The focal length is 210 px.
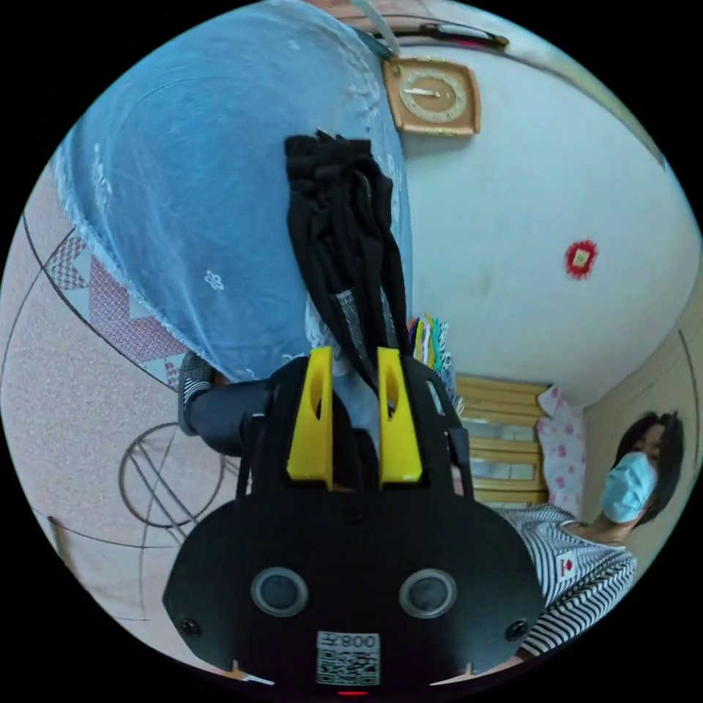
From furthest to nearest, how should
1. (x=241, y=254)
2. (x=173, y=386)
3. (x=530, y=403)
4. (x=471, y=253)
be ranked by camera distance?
(x=530, y=403) → (x=471, y=253) → (x=173, y=386) → (x=241, y=254)

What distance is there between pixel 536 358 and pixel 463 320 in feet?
3.848

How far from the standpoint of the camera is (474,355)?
7.568 feet

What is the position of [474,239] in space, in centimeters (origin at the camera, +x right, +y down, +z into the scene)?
(89.0, -87.8, 122.1)

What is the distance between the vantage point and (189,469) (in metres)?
0.762

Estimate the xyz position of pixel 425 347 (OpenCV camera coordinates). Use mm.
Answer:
(580, -87, 1616)

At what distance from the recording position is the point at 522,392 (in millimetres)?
2277

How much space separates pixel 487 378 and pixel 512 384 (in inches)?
15.40

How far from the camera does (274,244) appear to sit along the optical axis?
22.0 centimetres

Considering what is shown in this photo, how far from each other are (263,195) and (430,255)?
1.611 meters

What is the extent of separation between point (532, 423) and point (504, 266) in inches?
83.23

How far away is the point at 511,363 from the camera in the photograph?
2182mm

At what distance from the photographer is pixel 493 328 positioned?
1854 millimetres

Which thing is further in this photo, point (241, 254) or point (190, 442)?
point (190, 442)

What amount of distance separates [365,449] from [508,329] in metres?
1.984

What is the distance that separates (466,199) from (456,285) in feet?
2.481

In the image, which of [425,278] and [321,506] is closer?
[321,506]

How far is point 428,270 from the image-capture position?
1596 millimetres

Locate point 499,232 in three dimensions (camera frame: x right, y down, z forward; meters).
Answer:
(1.038, -0.900, 1.097)

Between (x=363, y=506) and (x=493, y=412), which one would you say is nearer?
(x=363, y=506)

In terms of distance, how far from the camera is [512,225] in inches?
39.61

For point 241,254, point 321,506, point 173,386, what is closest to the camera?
point 321,506

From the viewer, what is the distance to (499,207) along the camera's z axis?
37.29 inches
